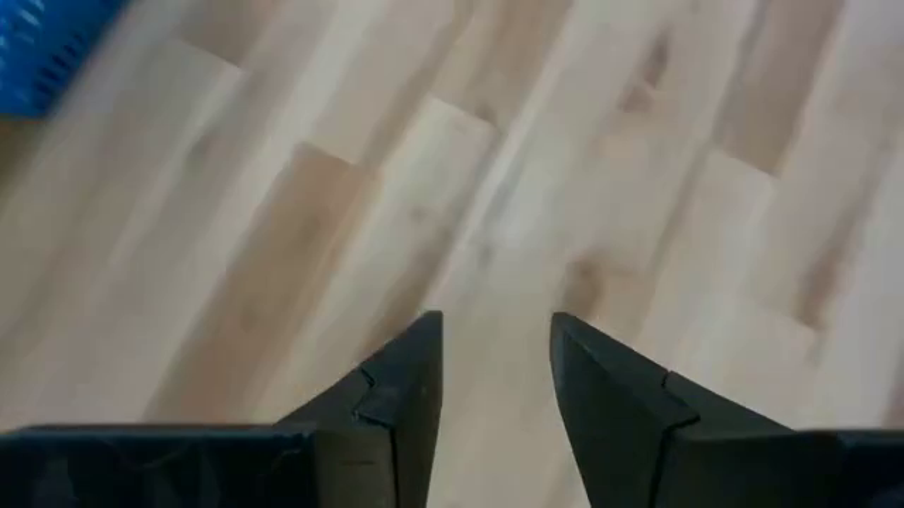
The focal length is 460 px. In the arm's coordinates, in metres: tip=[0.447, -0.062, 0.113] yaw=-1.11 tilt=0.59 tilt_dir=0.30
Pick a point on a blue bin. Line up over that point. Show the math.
Blue bin: pixel (51, 28)
Going straight down, the gripper lands at: (454, 350)
Offset right in the image: about -0.175 m
Offset up in the image: about 0.131 m
Image right, in the arm's axes = (cos(yaw), sin(yaw)) = (cos(-1.11), sin(-1.11)) = (0.445, -0.896)
Image up, in the arm's axes = (-sin(yaw), cos(yaw)) = (0.896, 0.445)
Move = offset right * image right + offset up * image up = -0.175 * (0.445, -0.896) + 0.131 * (0.896, 0.445) = (0.040, 0.215) m
Target = tip + move = (0.447, -0.062) + (0.040, 0.215) = (0.487, 0.153) m
Length of the move = sqrt(0.040^2 + 0.215^2) = 0.219 m
Lined up already (within 0.02 m)? 0.219 >= 0.02, so no
